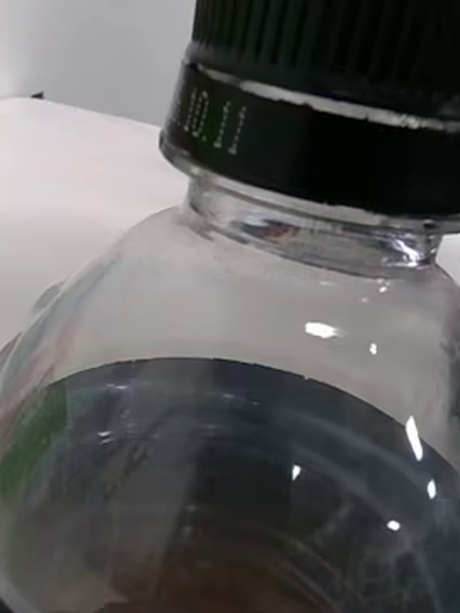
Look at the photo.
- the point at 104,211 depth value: 0.566 meters
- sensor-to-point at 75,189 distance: 0.610 meters
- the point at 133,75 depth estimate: 1.228 meters
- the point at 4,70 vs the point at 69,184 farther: The point at 4,70
